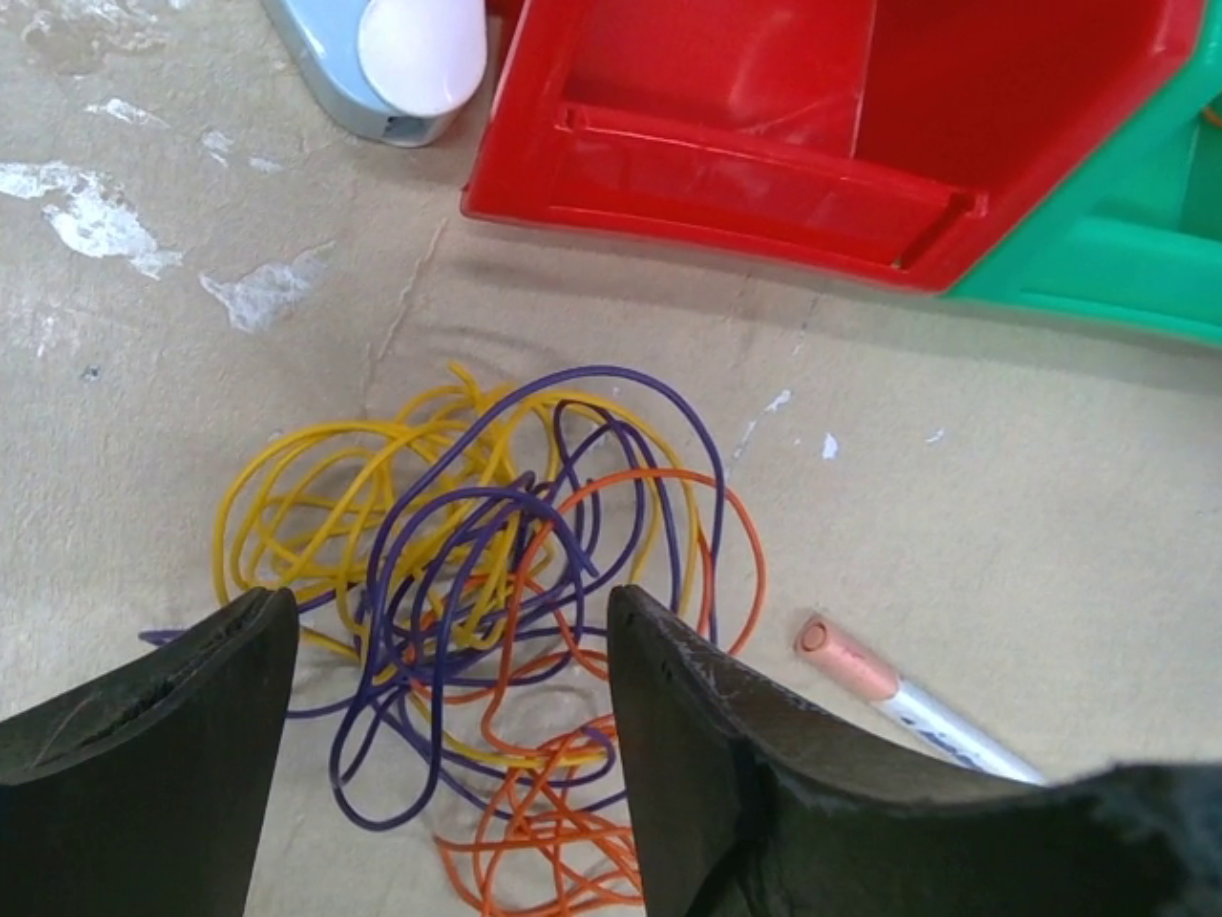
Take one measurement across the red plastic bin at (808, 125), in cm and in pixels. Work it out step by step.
Physical size ≈ 12.3 cm
Edges: (482, 146), (1095, 146)
Apparent size = 1095 − 482 = 613 px
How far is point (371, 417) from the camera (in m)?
0.194
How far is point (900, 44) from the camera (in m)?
0.207
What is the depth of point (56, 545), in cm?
18.0
